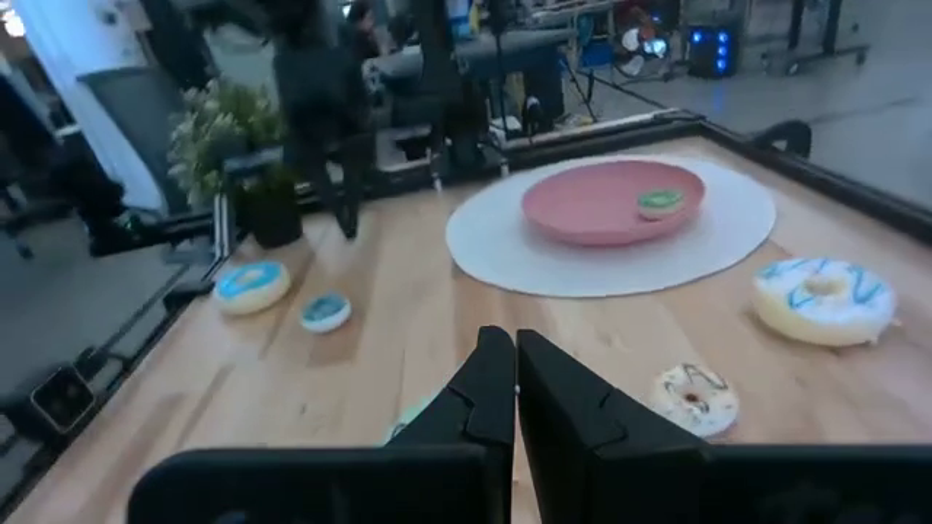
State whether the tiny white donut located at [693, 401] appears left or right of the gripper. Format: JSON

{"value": "right"}

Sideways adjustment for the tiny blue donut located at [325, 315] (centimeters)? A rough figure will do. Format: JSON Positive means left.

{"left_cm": 15}

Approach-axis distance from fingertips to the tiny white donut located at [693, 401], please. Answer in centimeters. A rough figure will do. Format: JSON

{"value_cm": 14}

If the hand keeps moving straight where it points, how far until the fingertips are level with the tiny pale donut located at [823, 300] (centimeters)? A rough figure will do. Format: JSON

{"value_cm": 19}

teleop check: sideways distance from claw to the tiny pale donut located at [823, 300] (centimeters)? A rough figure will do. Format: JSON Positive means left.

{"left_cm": -23}

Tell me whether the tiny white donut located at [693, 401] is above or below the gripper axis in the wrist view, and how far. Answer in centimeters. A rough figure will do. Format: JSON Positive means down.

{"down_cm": 12}

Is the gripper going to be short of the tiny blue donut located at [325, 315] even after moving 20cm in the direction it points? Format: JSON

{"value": true}

